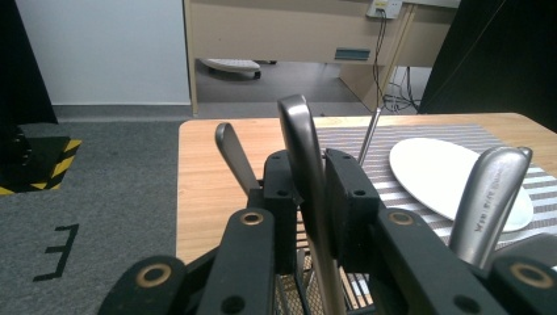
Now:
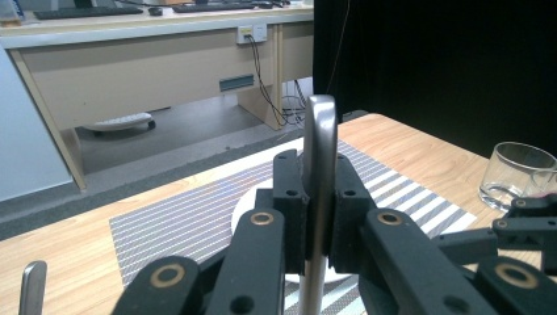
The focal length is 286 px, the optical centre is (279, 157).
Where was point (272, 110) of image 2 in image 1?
[376, 91]
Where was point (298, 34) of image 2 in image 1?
[430, 20]
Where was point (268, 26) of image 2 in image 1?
[403, 5]
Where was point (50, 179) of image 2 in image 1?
[175, 97]
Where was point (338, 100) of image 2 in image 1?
[451, 95]
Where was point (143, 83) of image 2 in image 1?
[272, 33]
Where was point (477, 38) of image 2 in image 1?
out of view
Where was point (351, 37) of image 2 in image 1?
[493, 34]
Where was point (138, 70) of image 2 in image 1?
[272, 20]
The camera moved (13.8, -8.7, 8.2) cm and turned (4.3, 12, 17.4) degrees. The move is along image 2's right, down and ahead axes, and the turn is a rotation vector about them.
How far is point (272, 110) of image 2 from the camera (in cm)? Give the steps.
In image 1: (376, 91)
Lens distortion: small
Corrected for the turn = (376, 91) rotated by (-4.3, -12, -17.4) degrees = (293, 99)
Disparity in x = 293 − 272 = 21 px
Pixels from centre = 293 − 279 = 14 px
Depth = (focal length × move right − pixels from centre × move ahead) ÷ disparity = (286 × 13.8 − 14 × 8.2) ÷ 21 = (3946.8 − 114.8) ÷ 21 = 3832 ÷ 21 = 182.5 cm
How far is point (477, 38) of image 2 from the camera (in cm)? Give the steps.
In image 1: out of view, so can't triangulate
Depth by eye ≈ 109.8 cm
